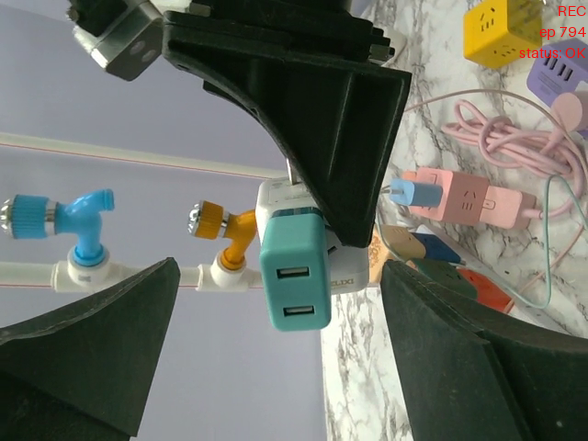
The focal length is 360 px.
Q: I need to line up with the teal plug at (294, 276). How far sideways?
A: Right by 0.6 cm.
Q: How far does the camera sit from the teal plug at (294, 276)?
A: 14.0 cm.
